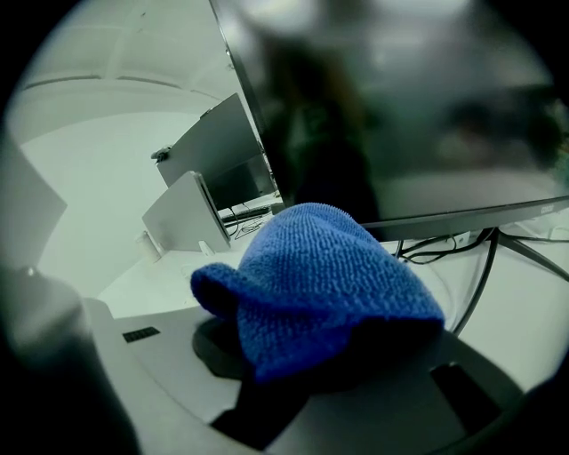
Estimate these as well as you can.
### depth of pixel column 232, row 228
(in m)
0.589 metres.

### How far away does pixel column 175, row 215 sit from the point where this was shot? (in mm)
It's 403 millimetres away.

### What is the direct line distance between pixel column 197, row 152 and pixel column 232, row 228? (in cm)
Just about 36.0 centimetres.

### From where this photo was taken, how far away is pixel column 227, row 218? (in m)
Estimated at 0.745 metres.

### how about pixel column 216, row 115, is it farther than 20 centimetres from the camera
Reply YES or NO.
YES

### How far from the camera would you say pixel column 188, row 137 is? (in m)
0.415 metres.

